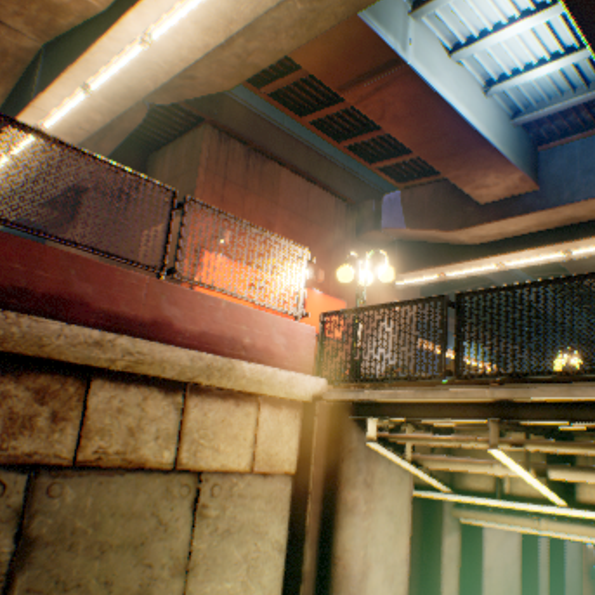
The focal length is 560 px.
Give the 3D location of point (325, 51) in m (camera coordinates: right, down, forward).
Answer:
(0.67, -5.48, 12.68)

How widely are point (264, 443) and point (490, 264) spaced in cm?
1495

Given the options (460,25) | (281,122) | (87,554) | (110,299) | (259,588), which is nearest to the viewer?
(87,554)

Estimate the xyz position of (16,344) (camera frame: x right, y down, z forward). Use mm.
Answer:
(-2708, 473, 5644)

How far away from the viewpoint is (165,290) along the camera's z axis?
727cm

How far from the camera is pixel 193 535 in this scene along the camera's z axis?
6869 millimetres

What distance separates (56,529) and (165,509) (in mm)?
1252

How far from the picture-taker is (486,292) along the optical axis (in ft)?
22.8

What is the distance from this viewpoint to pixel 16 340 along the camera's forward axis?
5.65 m

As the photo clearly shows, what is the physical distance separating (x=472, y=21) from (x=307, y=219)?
30.4 feet

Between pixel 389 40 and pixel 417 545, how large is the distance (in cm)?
1031

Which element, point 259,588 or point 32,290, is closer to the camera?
point 32,290

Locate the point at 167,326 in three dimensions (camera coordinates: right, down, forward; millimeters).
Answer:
(-1625, 394, 7218)

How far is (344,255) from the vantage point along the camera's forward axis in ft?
72.6

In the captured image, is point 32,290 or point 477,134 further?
point 477,134

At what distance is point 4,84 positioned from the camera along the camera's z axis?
14.9 meters

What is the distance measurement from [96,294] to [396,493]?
5.23 metres

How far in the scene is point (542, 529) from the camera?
27.0ft

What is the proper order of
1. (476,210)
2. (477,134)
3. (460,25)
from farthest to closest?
(476,210) > (477,134) > (460,25)

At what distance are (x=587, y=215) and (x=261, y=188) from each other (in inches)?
423

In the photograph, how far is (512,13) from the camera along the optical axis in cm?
1278

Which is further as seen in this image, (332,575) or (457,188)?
(457,188)

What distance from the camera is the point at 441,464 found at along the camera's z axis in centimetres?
803
